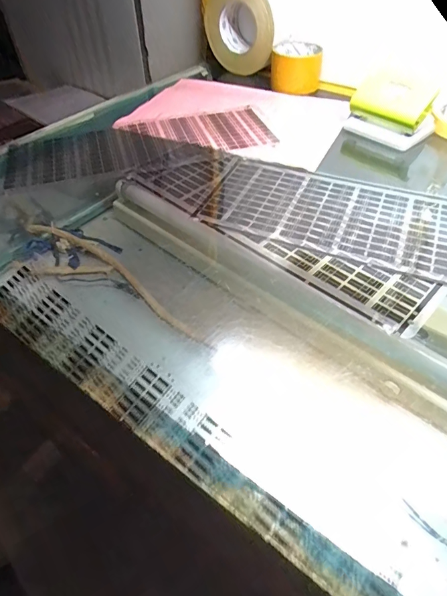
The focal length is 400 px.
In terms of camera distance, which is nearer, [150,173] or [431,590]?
[431,590]

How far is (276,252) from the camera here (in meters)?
0.385

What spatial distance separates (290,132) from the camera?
0.562 meters

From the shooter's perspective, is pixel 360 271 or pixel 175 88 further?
pixel 175 88

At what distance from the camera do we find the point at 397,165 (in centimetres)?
53.6

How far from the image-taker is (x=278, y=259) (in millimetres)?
377

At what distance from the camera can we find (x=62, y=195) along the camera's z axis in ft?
2.265

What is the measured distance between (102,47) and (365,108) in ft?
2.536

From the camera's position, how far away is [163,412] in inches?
10.31

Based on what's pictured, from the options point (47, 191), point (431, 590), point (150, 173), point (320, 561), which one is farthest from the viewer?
point (47, 191)

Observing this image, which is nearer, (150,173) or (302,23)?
(150,173)

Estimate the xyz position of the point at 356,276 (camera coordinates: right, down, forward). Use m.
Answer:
(0.120, -0.019, 0.358)

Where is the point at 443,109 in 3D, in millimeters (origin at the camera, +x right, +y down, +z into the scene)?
(313, -268, 569)

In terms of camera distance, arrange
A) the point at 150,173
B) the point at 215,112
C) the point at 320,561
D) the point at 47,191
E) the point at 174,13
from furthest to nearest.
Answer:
the point at 174,13
the point at 47,191
the point at 215,112
the point at 150,173
the point at 320,561

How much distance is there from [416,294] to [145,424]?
249mm

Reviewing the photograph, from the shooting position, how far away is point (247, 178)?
0.471 m

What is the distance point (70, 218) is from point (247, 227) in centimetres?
40.3

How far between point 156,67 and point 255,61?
37.1 centimetres

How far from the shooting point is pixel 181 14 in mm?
857

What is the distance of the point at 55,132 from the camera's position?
54.7 cm

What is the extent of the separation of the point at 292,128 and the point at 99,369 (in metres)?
0.452

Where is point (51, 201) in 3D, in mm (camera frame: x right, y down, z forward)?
(-298, -166, 689)

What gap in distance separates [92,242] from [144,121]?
20.5 centimetres
